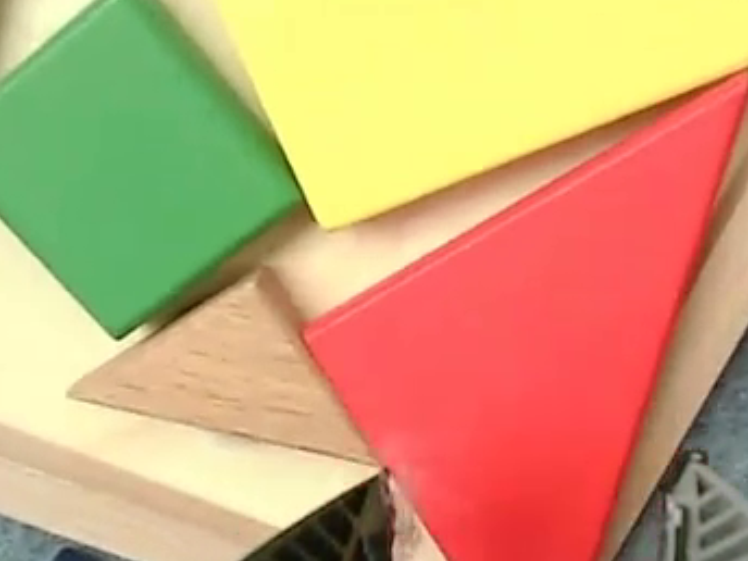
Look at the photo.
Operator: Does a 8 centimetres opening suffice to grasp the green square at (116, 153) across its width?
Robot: Yes
